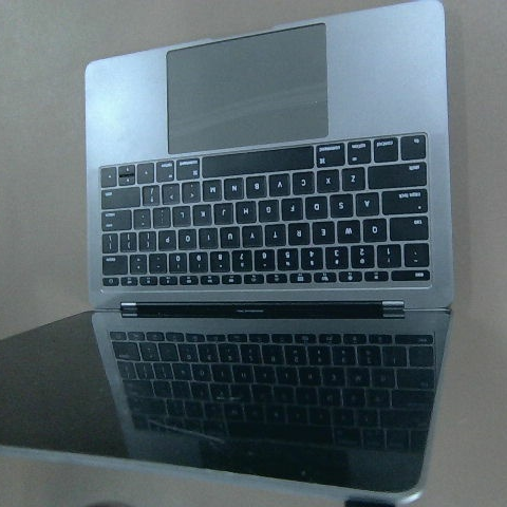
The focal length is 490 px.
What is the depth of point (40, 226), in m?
0.447
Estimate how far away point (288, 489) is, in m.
0.148
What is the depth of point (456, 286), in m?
0.338
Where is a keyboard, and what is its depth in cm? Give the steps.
Location: (333, 211)
Opposite edges: (261, 151), (265, 283)
Size in pixels = √((265 − 261)² + (283 − 151)²) = 132 px
True size ≈ 10.1 cm
Distance from the camera = focal length × true size ÷ size in pixels = 490 × 10.1 ÷ 132 = 37.5 cm
